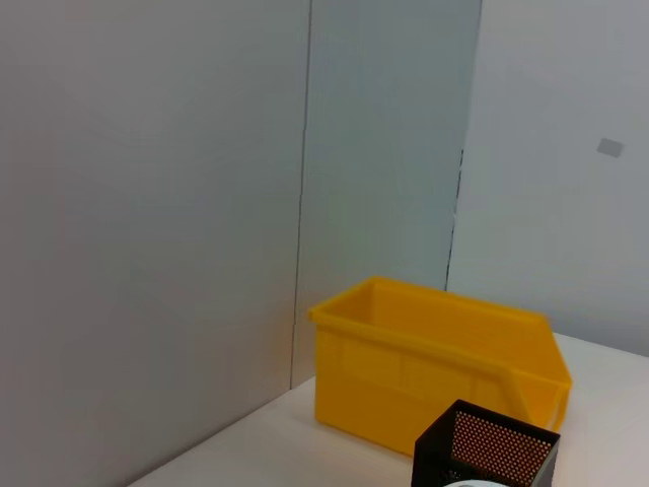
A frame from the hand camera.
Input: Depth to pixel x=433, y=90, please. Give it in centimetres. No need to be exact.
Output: It's 82 cm away.
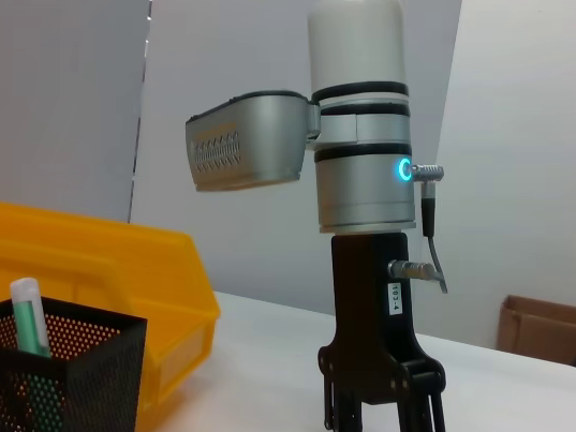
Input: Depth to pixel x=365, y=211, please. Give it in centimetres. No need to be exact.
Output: It's 37 cm away.
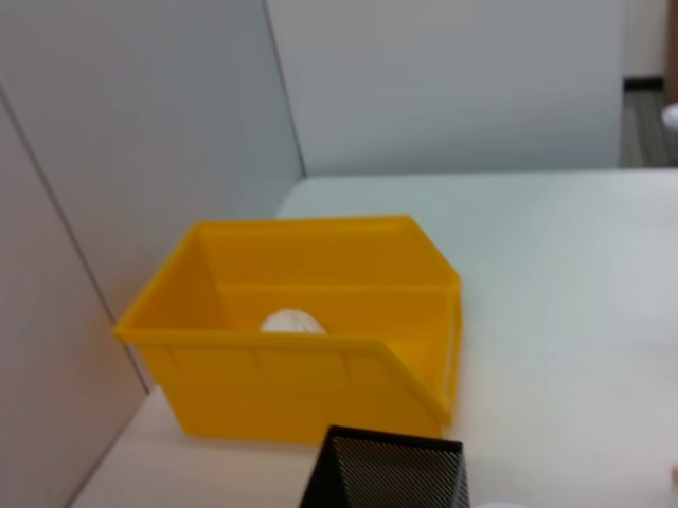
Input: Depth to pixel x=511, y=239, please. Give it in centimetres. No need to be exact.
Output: It's 66 cm away.
